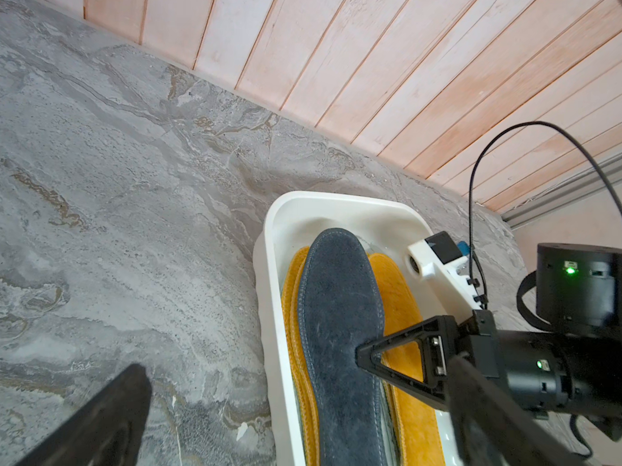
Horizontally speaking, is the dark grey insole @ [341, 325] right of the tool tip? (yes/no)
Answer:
yes
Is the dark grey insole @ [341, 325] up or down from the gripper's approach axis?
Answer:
down
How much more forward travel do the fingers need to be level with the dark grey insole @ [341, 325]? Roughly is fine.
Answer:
0.14 m
